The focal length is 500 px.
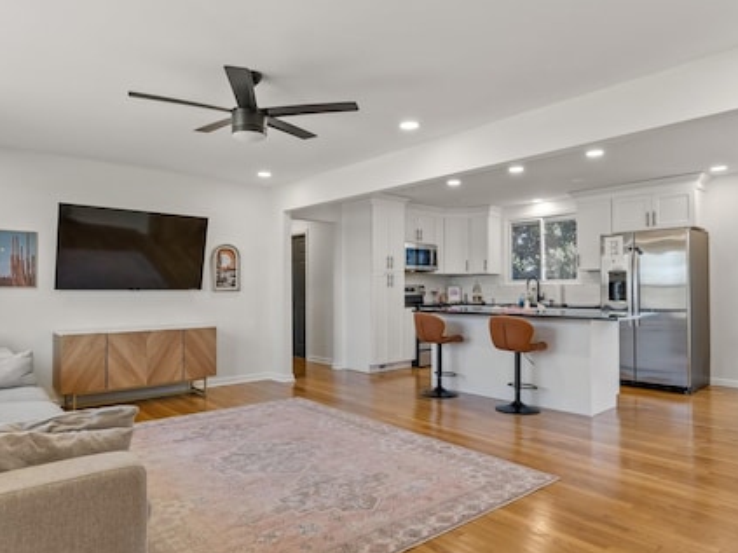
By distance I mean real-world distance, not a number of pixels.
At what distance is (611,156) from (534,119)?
5.44ft

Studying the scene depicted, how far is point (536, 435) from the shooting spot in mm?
4066

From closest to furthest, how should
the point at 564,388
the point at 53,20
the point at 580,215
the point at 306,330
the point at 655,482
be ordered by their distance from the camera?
the point at 53,20, the point at 655,482, the point at 564,388, the point at 580,215, the point at 306,330

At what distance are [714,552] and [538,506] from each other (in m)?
0.79

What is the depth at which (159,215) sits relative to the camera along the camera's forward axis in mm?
5683

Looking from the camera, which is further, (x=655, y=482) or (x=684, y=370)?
(x=684, y=370)

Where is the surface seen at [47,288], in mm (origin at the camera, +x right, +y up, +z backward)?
(-3276, -129, -5049)

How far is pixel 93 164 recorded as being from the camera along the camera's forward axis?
5354mm

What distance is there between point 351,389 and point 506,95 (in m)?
3.68

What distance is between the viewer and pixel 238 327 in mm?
6471

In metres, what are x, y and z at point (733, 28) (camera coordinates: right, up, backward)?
(1.93, 1.31, -2.74)

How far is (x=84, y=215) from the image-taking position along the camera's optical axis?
516cm

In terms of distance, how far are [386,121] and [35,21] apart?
2.44m

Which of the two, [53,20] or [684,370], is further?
[684,370]

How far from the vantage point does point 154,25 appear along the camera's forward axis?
8.71 feet

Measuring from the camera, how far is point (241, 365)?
6.48 m

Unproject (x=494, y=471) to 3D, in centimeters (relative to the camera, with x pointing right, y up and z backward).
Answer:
(80, -126, -325)

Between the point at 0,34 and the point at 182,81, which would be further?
the point at 182,81

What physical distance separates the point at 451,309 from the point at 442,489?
291 cm

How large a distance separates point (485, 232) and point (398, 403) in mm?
4024

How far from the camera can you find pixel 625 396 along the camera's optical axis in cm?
559

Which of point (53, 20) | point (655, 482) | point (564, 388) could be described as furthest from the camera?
point (564, 388)

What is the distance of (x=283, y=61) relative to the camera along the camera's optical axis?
3077mm
